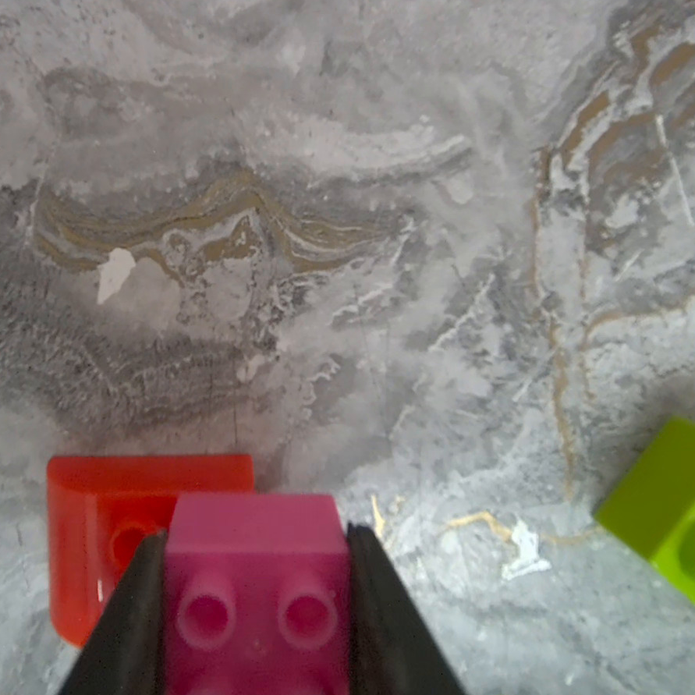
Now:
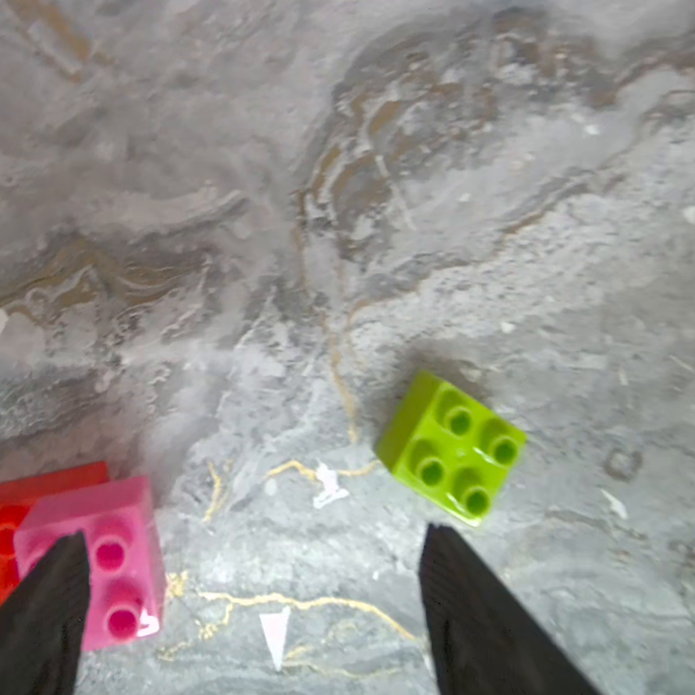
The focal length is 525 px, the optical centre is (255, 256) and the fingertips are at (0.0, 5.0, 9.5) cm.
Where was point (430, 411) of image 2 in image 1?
out of view
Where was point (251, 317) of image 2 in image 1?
[456, 312]
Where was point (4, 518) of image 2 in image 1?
[129, 514]
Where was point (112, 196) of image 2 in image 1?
[294, 120]
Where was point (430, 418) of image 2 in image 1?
out of view
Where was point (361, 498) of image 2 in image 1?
[566, 576]
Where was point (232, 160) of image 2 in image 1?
[460, 93]
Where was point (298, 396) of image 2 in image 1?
[503, 427]
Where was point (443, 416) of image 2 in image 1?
out of view
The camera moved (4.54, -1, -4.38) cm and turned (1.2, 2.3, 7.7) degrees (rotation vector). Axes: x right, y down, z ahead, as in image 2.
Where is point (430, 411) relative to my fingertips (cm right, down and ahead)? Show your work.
In image 1: out of view, so can't triangulate
Depth by eye ≈ 15.7 cm
Right of the camera ≈ 5.2 cm
Down from the camera ≈ 4.3 cm
Offset = (right, down, depth) − fingertips = (5.2, 4.3, 15.7) − (0.0, 5.0, 9.5) = (5.2, -0.7, 6.2) cm
Between the fingers? no
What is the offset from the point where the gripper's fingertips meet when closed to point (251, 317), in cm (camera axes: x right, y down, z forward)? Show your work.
In image 1: (456, 312)
Lens distortion: small
Corrected for the turn = (456, 312) rotated by (-1.2, -2.3, -7.7) degrees = (439, 296)
Disparity in x = 439 − 251 = 188 px
Pixels from centre = 439 − 255 = 184 px
Depth = (focal length × move right − pixels from centre × move ahead) / disparity = (525 × 4.54 − 184 × (-4.38)) / 188 = (2383.5 − (-805.92)) / 188 = 3189.42 / 188 = 17.0 cm
Right of the camera = (x − centre x) × depth / focal length = (251 − 255) × 17.0 / 525 = -0.1 cm
Down from the camera = (y − centre y) × depth / focal length = (317 − 256) × 17.0 / 525 = 2.0 cm
Offset = (right, down, depth) − fingertips = (-0.1, 2.0, 17.0) − (0.0, 5.0, 9.5) = (-0.1, -3.0, 7.5) cm
Between the fingers? no
